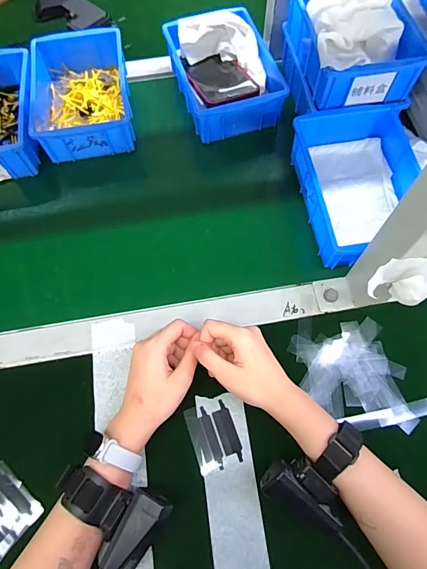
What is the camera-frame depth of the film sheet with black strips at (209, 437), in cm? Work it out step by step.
Edges: (201, 405), (221, 470)
Actual size across the line of sight ≈ 7.1 cm
Size in pixels = √((221 − 201)² + (470 − 405)²) = 68 px
Focal length ≈ 370 px
Distance from the camera = focal length × actual size / size in pixels = 370 × 7.1 / 68 = 38.6 cm
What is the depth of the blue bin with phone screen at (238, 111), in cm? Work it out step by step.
Edges: (221, 9), (254, 131)
Actual size across the line of sight ≈ 18.9 cm
Size in pixels = √((254 − 221)² + (131 − 9)²) = 126 px
Distance from the camera = focal length × actual size / size in pixels = 370 × 18.9 / 126 = 55.5 cm
